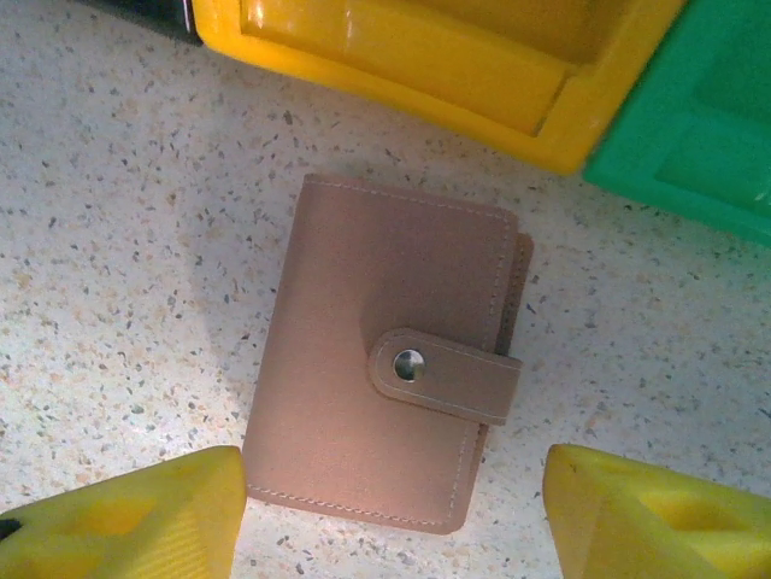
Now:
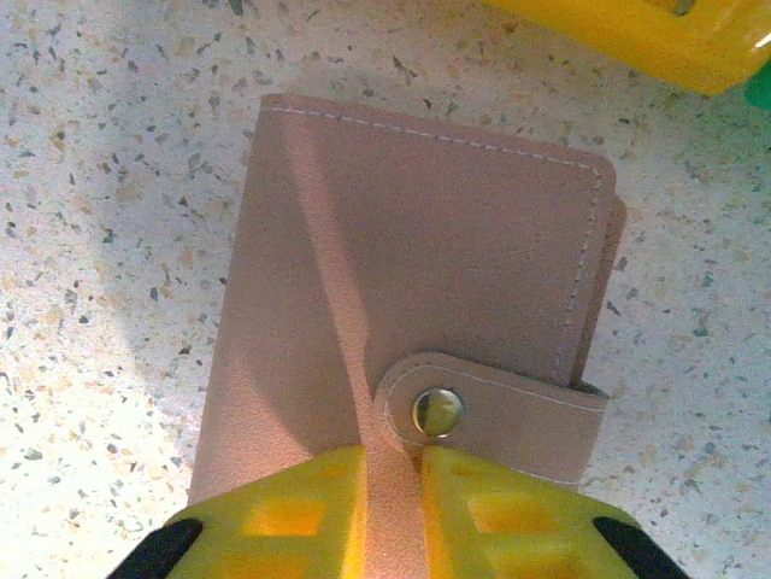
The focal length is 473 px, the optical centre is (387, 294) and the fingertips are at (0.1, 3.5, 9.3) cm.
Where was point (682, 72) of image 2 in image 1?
[546, 164]
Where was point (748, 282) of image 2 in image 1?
[619, 292]
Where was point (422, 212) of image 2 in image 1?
[401, 244]
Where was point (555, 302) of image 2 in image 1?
[483, 299]
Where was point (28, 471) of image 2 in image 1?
[133, 421]
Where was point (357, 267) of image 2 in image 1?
[361, 276]
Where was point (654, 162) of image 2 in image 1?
[553, 214]
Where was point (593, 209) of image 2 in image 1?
[504, 242]
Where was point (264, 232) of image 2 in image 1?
[304, 255]
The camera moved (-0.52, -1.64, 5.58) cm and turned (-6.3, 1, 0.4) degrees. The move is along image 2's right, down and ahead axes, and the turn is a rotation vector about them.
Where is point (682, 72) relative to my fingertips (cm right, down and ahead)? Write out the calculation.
Same point in image 1: (546, 164)
Lens distortion: small
Without the rotation = (546, 164) rotated by (6.3, -1, -0.4) degrees = (542, 106)
Disparity in x = 542 - 682 = -140 px
Pixels from centre = 542 - 387 = 155 px
Depth = (focal length * move right - pixels from centre * move ahead) / disparity = (473 * (-0.52) - 155 * 5.58) / (-140) = (-245.96 - 864.9) / (-140) = -1110.86 / (-140) = 7.9 cm
Right of the camera = (x - centre x) * depth / focal length = (682 - 387) * 7.9 / 473 = 4.9 cm
Down from the camera = (y - centre y) * depth / focal length = (72 - 294) * 7.9 / 473 = -3.7 cm
From the fingertips = (right, down, depth) - fingertips = (4.9, -3.7, 7.9) - (0.1, 3.5, 9.3) = (4.8, -7.2, -1.4) cm
Would the fingertips close on that exact spot? no
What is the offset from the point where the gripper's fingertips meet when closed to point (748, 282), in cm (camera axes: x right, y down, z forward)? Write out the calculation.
Same point in image 1: (619, 292)
Lens distortion: small
Without the rotation = (619, 292) rotated by (6.3, -1, -0.4) degrees = (610, 238)
Disparity in x = 610 - 748 = -138 px
Pixels from centre = 610 - 387 = 223 px
Depth = (focal length * move right - pixels from centre * move ahead) / disparity = (473 * (-0.52) - 223 * 5.58) / (-138) = (-245.96 - 1244.34) / (-138) = -1490.3 / (-138) = 10.8 cm
Right of the camera ≈ 8.4 cm
Down from the camera ≈ -0.3 cm
From the fingertips = (right, down, depth) - fingertips = (8.4, -0.3, 10.8) - (0.1, 3.5, 9.3) = (8.3, -3.8, 1.5) cm
Would the fingertips close on that exact spot? no
